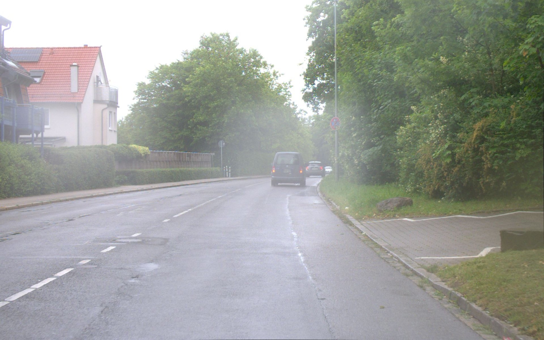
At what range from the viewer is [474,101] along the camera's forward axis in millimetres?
22948

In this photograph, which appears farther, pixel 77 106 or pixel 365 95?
pixel 77 106

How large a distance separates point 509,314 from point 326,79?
60.5 meters

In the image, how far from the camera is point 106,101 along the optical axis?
233 ft

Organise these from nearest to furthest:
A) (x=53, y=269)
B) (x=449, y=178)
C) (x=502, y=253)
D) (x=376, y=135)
(x=53, y=269) < (x=502, y=253) < (x=449, y=178) < (x=376, y=135)

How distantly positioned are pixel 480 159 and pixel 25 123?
101ft

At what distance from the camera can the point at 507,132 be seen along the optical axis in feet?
69.9

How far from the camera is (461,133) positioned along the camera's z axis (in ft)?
77.2

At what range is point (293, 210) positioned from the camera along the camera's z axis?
27834 millimetres

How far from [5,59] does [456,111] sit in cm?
2730

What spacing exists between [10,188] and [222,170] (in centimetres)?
4477

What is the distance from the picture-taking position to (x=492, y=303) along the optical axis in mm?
9233

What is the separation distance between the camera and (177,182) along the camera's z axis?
63.0 m

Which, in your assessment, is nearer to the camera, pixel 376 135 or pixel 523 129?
pixel 523 129

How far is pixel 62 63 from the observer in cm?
7114

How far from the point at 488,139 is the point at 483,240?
534 cm

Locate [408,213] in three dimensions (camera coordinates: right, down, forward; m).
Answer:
(3.20, 1.08, 22.48)

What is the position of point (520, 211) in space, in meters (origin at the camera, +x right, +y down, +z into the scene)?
(5.35, 0.95, 20.75)

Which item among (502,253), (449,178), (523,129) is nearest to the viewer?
(502,253)

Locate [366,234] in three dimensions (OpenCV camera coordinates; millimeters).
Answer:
(1911, 1350, 19336)

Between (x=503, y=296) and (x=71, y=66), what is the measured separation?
210 feet

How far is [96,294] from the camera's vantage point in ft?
34.6

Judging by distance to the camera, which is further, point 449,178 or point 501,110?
point 449,178
